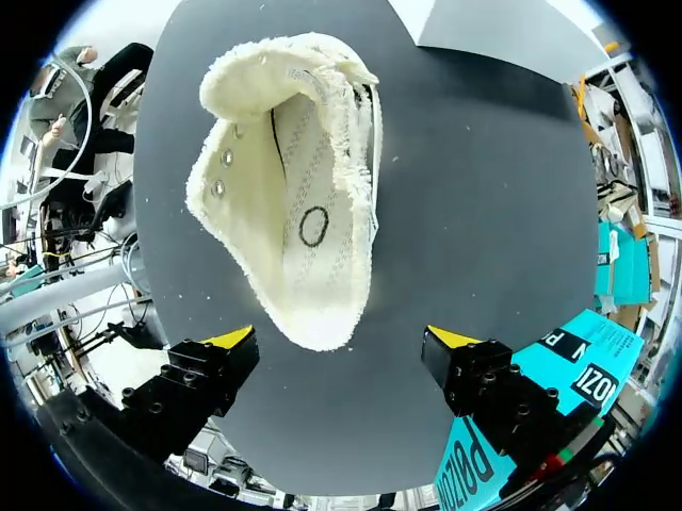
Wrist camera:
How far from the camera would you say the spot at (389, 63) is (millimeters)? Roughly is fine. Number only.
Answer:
161
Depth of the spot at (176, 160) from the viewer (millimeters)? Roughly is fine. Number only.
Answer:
180
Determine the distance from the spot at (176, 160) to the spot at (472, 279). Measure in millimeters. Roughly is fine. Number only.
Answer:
333
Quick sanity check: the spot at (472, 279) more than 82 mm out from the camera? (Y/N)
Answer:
Y
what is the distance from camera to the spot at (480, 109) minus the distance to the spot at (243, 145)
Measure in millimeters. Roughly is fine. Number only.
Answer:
52
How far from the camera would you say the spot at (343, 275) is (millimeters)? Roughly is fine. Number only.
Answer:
183
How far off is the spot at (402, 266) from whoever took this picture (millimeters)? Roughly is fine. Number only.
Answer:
192
